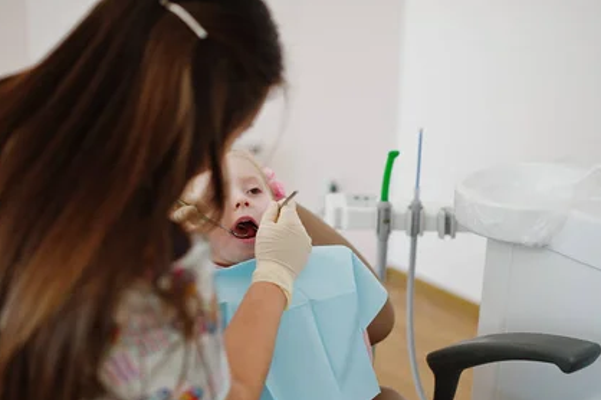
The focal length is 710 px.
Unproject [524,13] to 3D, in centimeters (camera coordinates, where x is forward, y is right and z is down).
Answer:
(216, 67, -56)

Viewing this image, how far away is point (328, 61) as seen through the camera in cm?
257

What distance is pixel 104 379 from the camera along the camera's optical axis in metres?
0.64

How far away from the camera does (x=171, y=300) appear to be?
0.64 metres

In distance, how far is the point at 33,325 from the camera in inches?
22.9

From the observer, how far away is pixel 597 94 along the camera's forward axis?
199 centimetres

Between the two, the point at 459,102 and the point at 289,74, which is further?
the point at 459,102

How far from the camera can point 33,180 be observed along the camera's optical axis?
60 cm

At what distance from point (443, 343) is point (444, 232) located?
1.04m

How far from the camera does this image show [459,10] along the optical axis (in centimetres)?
238

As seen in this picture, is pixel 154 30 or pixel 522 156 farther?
pixel 522 156

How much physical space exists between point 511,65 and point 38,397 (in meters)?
1.95

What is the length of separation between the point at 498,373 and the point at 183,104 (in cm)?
114

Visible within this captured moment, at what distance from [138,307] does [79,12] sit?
1779 millimetres

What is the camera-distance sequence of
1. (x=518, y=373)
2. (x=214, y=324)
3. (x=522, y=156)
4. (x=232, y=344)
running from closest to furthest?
1. (x=214, y=324)
2. (x=232, y=344)
3. (x=518, y=373)
4. (x=522, y=156)

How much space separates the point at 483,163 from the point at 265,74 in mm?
1825

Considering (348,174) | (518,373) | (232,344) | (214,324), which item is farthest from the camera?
(348,174)

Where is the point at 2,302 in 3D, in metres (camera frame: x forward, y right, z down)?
(0.60, -0.25, 0.09)

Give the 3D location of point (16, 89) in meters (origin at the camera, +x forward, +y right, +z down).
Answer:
(0.64, -0.26, -0.10)

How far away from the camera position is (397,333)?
2.58m

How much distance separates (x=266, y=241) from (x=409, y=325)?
2.09 ft

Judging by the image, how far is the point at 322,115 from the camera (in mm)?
2620

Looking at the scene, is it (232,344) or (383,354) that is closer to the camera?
(232,344)
